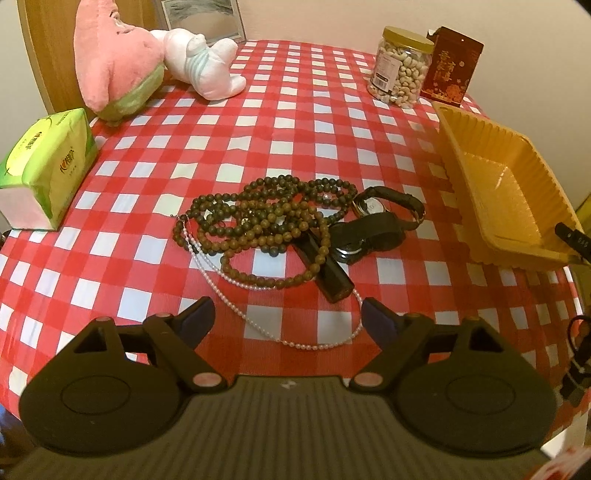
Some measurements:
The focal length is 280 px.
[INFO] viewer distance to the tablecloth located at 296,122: 36.8 centimetres
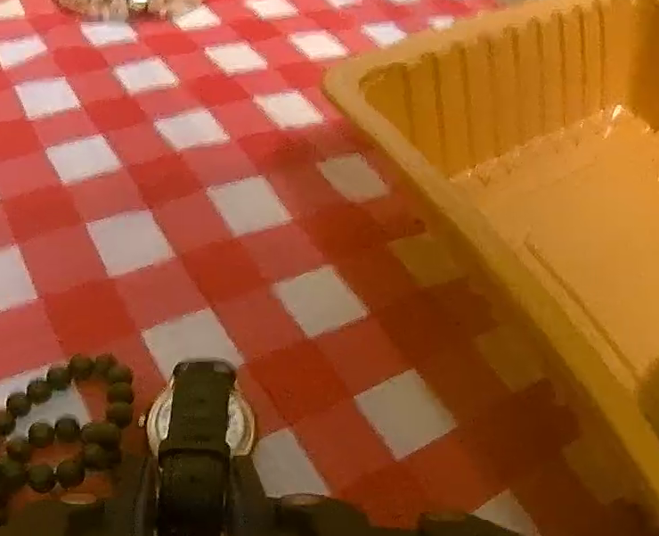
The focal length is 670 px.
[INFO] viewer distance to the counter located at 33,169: 26.3 centimetres
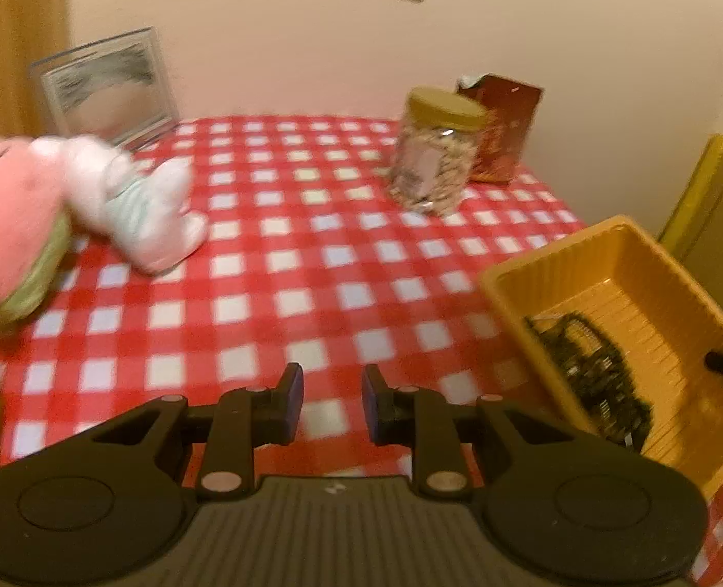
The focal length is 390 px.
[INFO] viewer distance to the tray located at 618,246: 35.3 centimetres
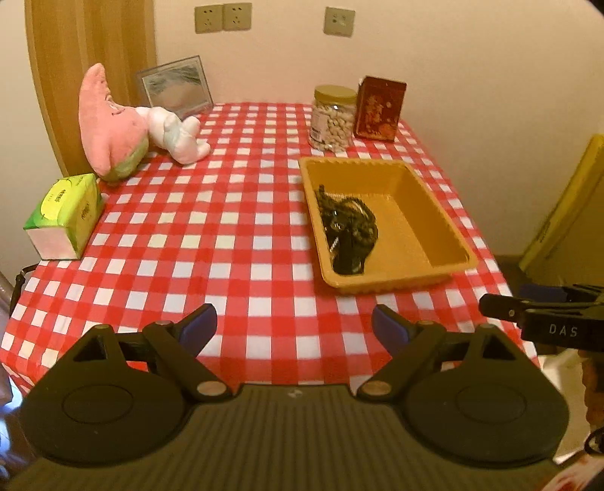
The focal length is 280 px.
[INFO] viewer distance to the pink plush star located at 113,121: 42.0 centimetres
